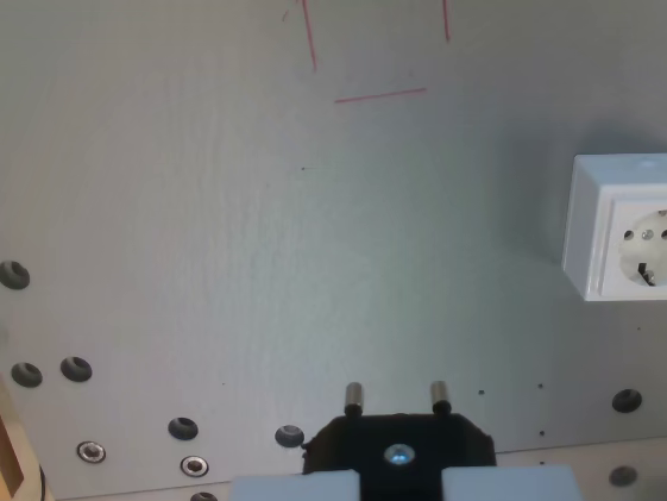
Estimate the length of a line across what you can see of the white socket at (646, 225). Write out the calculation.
Physical size ~ 7.3 cm
Edge pixels: (646, 155), (646, 299)
Apparent size = 299 - 155 = 144 px
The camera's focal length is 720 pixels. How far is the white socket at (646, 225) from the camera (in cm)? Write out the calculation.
Distance from the camera = focal length * physical size / apparent size = 720 * 7.3 / 144 = 36.5 cm
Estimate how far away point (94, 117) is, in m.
0.361
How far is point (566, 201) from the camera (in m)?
0.386
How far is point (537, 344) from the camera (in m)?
0.427
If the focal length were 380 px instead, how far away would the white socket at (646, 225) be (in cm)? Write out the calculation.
Distance from the camera = focal length * physical size / apparent size = 380 * 7.3 / 144 = 19.3 cm
